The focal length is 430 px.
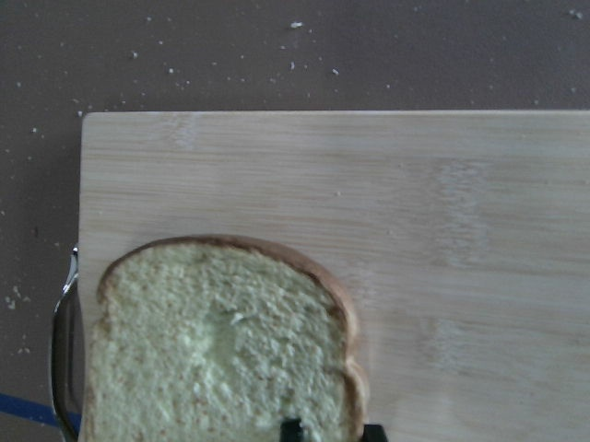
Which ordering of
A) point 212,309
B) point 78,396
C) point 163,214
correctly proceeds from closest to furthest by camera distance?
point 212,309
point 163,214
point 78,396

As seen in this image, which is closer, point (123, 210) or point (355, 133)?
point (355, 133)

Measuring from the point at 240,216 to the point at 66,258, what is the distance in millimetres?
106

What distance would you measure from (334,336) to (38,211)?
172 mm

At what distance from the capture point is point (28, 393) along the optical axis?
0.226m

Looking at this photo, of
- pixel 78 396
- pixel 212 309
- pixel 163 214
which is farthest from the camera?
pixel 78 396

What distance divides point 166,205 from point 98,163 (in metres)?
0.039

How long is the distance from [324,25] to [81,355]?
0.194 metres

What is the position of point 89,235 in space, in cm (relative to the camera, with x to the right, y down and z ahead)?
(-9.3, 0.7, 19.3)

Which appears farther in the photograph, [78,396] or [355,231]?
[78,396]

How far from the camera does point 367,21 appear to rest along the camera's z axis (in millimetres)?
171

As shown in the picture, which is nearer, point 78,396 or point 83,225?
point 83,225

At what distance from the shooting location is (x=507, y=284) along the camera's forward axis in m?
0.147

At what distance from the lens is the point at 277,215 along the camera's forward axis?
169mm

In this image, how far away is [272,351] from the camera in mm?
149

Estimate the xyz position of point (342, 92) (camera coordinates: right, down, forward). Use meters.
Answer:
(0.019, -0.052, 0.175)

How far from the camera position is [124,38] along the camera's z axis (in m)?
0.204

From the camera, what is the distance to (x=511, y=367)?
0.485ft

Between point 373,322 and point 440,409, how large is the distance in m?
0.038

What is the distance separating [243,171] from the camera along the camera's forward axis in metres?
0.172

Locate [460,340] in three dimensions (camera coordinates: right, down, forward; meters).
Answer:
(0.059, 0.043, 0.152)

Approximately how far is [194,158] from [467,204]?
0.109m

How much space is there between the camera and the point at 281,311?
0.490ft
